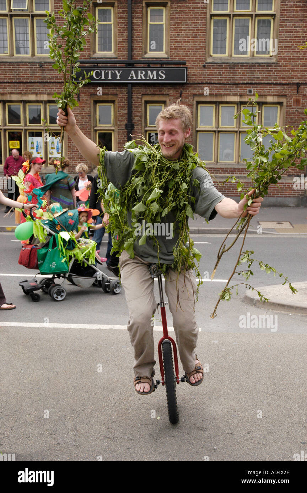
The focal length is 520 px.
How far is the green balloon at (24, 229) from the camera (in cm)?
690.6
